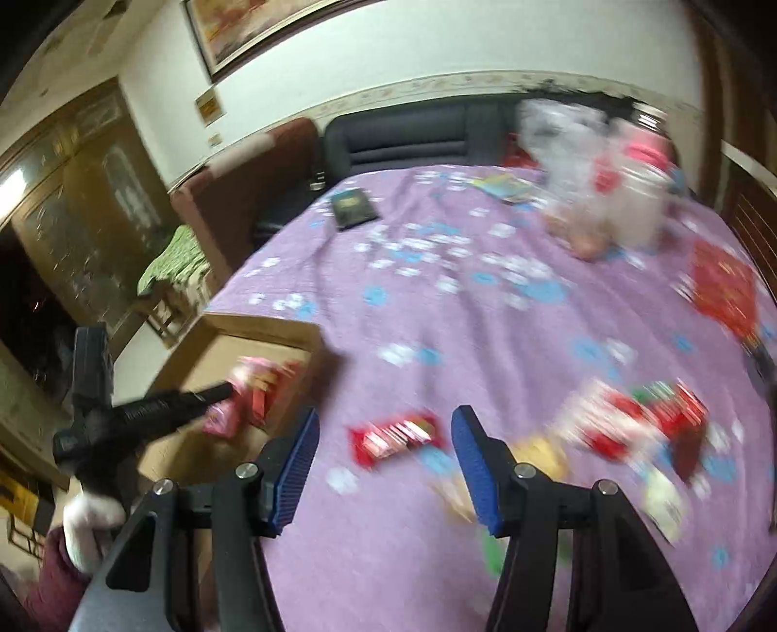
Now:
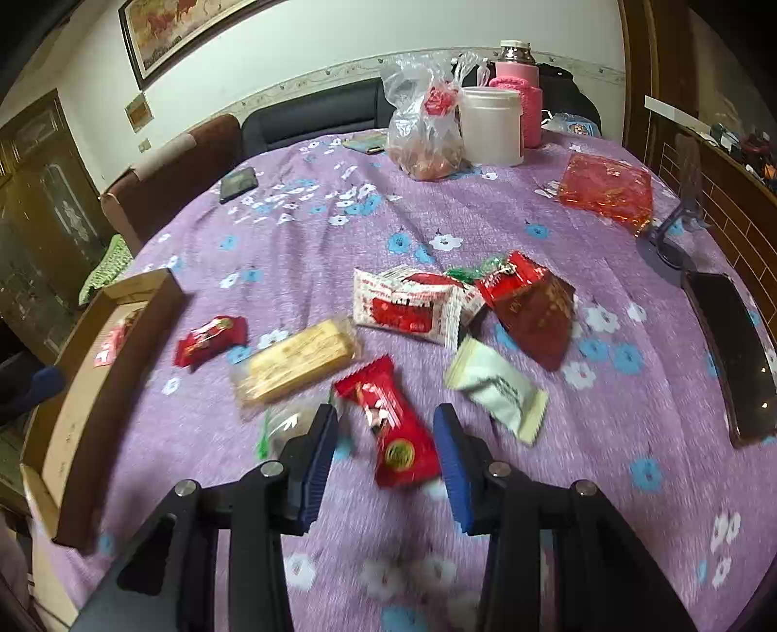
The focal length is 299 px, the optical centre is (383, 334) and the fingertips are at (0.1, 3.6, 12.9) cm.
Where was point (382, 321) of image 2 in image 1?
[595, 449]
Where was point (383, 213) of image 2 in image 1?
[563, 304]
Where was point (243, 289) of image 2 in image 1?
[424, 375]
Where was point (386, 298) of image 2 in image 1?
[608, 435]
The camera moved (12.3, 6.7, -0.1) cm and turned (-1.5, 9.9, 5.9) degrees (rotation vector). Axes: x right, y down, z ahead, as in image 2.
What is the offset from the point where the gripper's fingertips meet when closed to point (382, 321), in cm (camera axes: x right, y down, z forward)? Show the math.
In image 1: (595, 449)
Lens distortion: too large to triangulate
Estimated depth ≈ 18.1 cm
Right of the camera = (x − centre x) × depth / focal length = (382 − 383) × 18.1 / 299 = -0.1 cm
Down from the camera = (y − centre y) × depth / focal length = (321 − 334) × 18.1 / 299 = -0.8 cm
Offset = (right, down, depth) − fingertips = (-0.1, -0.8, 18.1) − (0.1, 3.6, 12.9) = (-0.2, -4.4, 5.2) cm
Would closing now pinch that exact spot? no
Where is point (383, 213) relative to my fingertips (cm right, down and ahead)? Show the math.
In image 1: (563, 304)
Lens distortion: too large to triangulate
Estimated depth ≈ 25.9 cm
Right of the camera ≈ 0.0 cm
Down from the camera ≈ -11.2 cm
Offset = (right, down, depth) − fingertips = (0.0, -11.2, 25.9) − (0.1, 3.6, 12.9) = (-0.1, -14.8, 13.0) cm
Would closing now pinch that exact spot? no
